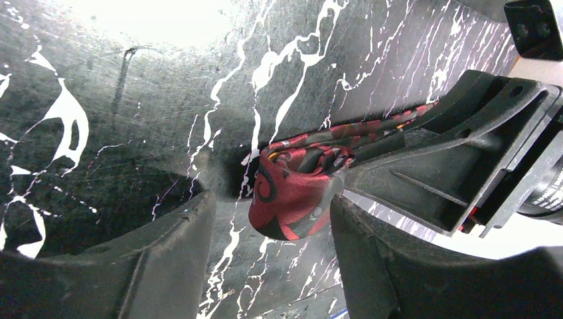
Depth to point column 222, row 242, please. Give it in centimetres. About 17.7 cm from the camera.
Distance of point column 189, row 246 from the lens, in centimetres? 10.3 cm or so.
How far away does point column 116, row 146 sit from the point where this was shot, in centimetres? Close to 11.1 cm.
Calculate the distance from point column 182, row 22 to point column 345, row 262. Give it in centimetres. Estimated: 11.3 cm.
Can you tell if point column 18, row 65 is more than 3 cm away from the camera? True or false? true
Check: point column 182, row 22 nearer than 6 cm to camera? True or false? false
